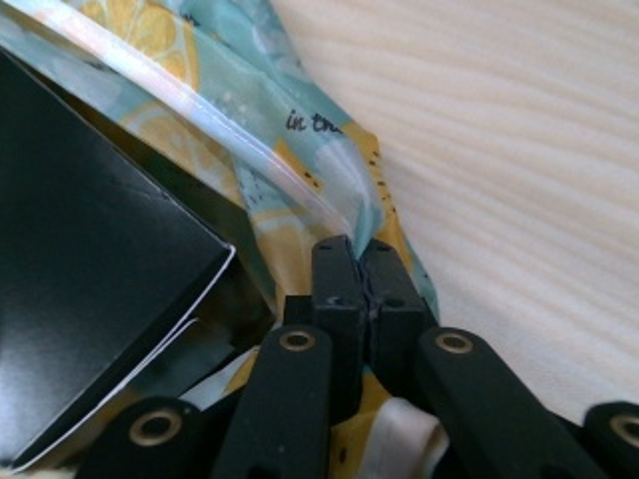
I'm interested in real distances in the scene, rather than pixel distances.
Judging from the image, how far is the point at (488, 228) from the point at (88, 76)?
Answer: About 0.146 meters.
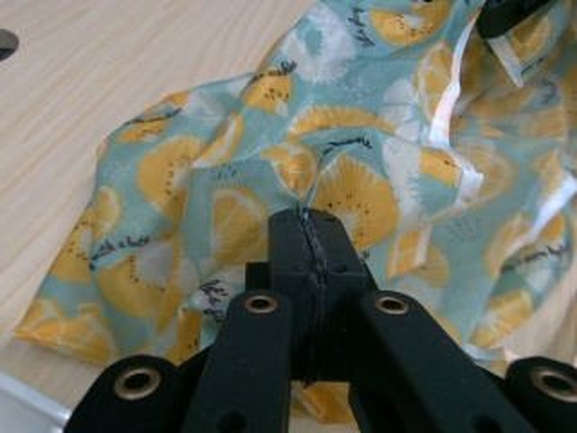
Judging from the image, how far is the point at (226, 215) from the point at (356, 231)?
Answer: About 0.048 meters.
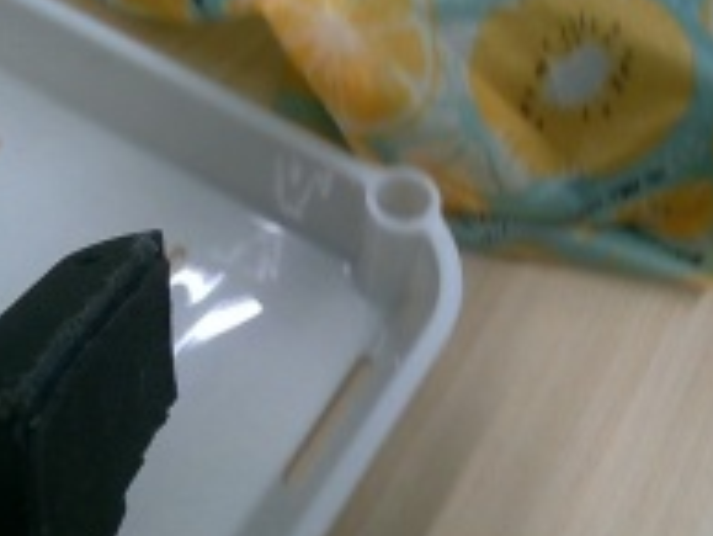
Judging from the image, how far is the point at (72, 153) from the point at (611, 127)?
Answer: About 0.143 meters.
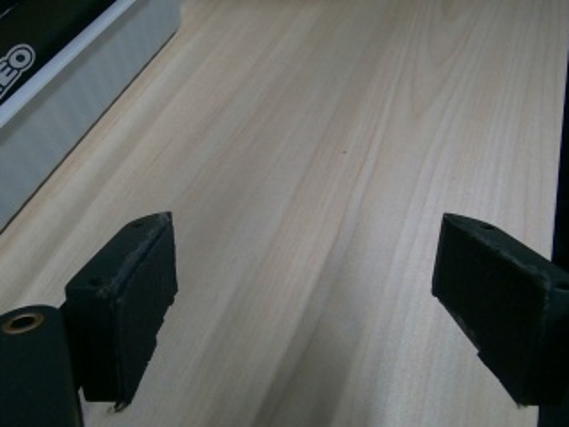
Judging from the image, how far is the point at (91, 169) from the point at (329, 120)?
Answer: About 0.106 meters.
